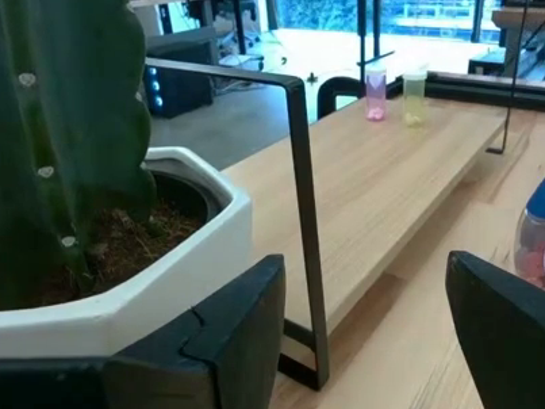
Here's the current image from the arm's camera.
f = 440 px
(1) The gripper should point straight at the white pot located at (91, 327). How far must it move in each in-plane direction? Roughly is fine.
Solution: left by 7 cm, down by 2 cm
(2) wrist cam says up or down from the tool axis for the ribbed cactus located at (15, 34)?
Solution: up
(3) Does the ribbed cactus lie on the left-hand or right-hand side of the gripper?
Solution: left
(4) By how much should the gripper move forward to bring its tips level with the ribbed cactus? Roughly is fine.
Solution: 2 cm
